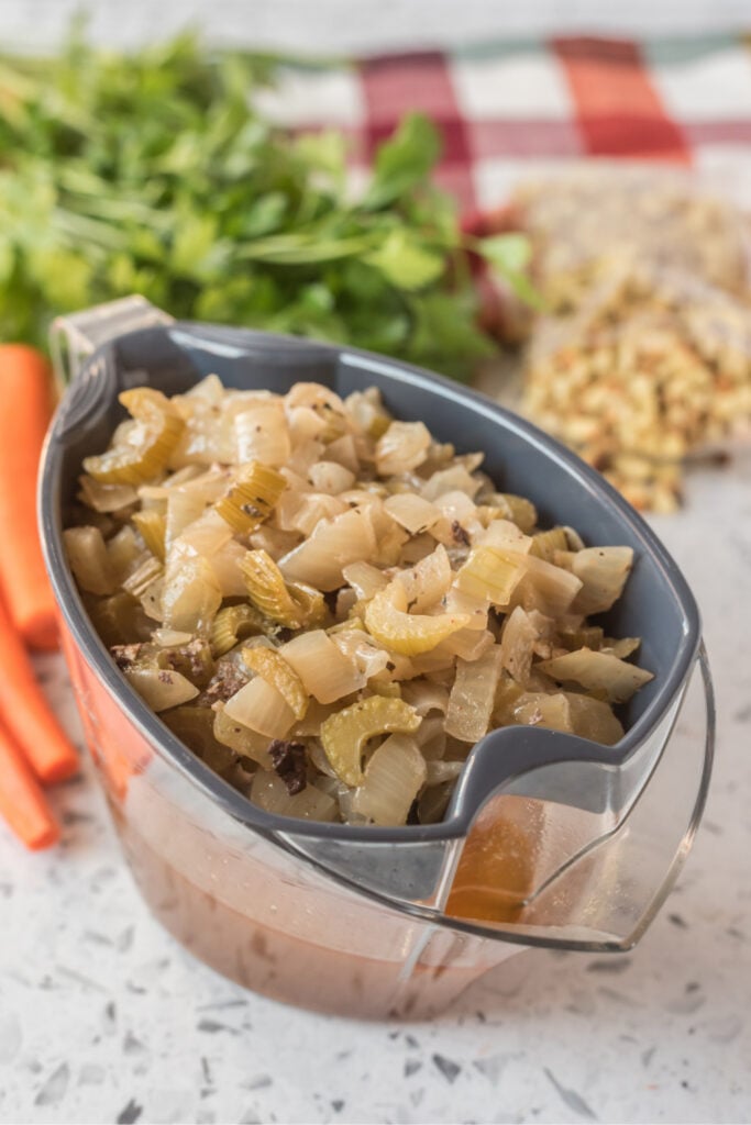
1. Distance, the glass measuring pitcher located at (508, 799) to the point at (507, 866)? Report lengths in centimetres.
1.5 centimetres.
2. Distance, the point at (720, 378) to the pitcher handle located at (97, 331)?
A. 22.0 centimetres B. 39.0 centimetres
A
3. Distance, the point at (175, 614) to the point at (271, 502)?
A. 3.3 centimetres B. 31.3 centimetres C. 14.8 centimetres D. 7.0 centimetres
A
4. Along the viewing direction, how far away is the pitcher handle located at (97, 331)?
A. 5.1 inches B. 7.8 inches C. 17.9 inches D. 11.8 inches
C
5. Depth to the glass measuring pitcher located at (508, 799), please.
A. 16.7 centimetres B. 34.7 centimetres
B
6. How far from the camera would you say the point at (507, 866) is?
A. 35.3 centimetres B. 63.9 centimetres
A
